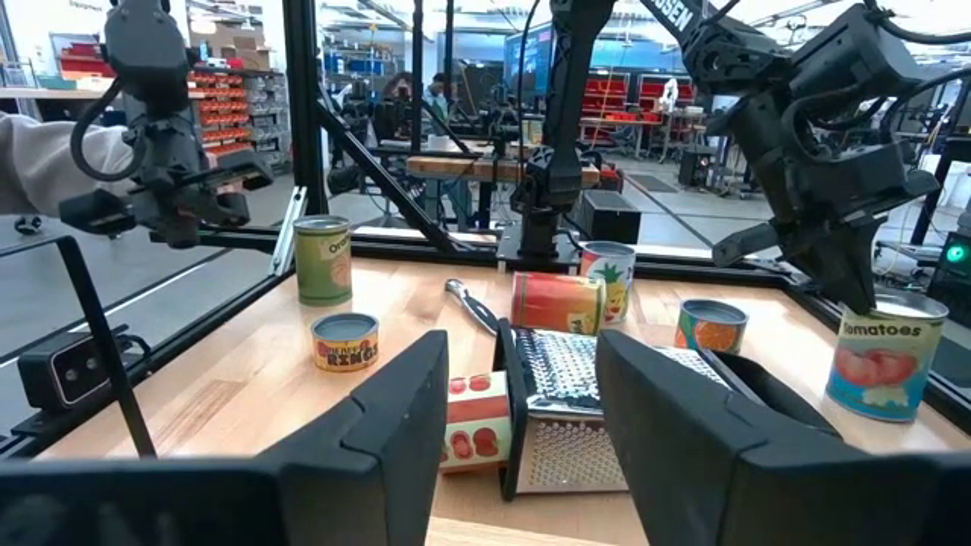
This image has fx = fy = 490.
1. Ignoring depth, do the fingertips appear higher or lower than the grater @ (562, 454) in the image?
higher
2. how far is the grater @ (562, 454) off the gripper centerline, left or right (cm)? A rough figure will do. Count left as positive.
-4
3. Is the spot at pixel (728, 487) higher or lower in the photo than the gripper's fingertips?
lower
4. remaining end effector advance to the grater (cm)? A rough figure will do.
15
